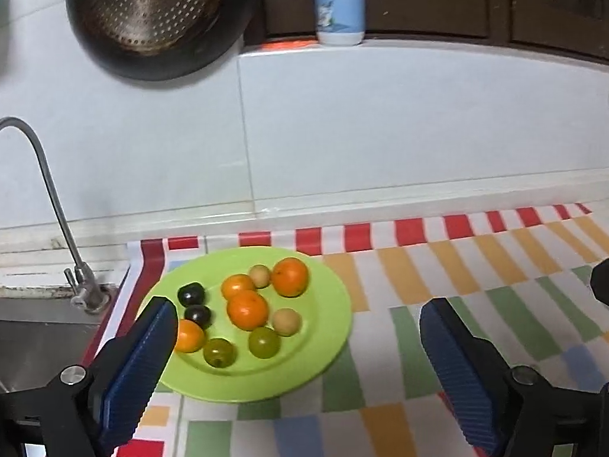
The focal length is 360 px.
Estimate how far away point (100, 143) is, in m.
0.408
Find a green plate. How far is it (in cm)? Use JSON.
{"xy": [324, 306], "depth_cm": 35.4}
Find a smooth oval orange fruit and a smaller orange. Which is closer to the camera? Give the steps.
Smooth oval orange fruit: at (238, 282), depth: about 37.0 cm
Smaller orange: at (248, 311), depth: about 32.6 cm
Comparison: 32.6 < 37.0
Closer to the camera: smaller orange
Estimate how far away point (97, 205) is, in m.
0.446
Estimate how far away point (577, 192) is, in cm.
50.5
